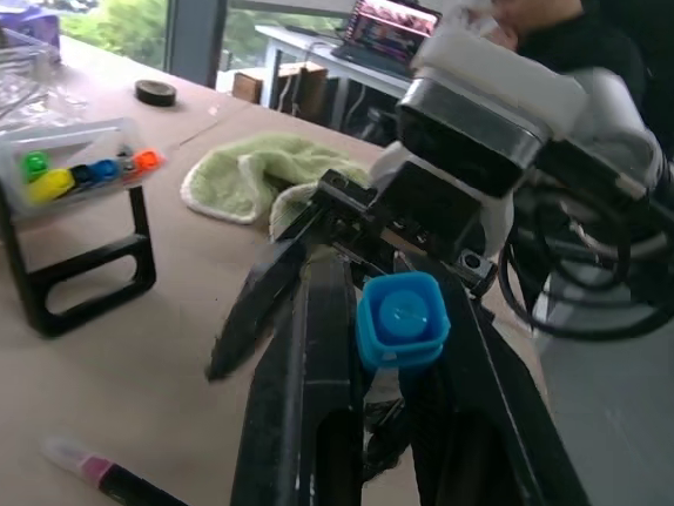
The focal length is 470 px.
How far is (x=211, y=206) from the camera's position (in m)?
0.41

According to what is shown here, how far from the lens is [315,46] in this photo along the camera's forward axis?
1.41 m

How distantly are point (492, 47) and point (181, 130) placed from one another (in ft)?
1.51

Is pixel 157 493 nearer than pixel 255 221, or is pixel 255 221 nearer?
pixel 157 493

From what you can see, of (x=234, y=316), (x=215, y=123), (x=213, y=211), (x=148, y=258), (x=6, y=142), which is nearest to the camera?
(x=234, y=316)

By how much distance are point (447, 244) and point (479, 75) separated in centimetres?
5.9

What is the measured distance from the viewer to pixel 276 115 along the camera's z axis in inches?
26.19

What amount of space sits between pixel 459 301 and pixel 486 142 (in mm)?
81

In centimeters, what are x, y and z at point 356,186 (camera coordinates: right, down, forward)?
(0.8, -2.6, 18.0)

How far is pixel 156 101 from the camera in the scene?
569mm

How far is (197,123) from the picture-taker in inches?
22.01

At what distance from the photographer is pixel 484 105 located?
14.3cm

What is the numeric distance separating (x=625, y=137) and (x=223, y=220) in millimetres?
310

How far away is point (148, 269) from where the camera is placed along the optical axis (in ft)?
1.00

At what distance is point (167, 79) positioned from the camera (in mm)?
660

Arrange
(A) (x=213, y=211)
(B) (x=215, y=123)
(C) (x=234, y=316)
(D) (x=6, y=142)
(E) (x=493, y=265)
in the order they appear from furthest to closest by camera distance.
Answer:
(B) (x=215, y=123) > (A) (x=213, y=211) > (D) (x=6, y=142) > (E) (x=493, y=265) > (C) (x=234, y=316)

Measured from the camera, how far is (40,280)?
25.3cm

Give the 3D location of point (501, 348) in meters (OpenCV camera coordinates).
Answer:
(0.025, 0.015, 0.071)

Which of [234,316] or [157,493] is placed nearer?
[234,316]

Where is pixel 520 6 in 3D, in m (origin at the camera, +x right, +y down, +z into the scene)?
(0.366, -0.492, 0.904)

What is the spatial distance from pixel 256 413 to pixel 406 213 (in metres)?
0.12

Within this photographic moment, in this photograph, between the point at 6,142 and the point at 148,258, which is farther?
the point at 148,258

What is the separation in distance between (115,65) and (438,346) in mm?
736
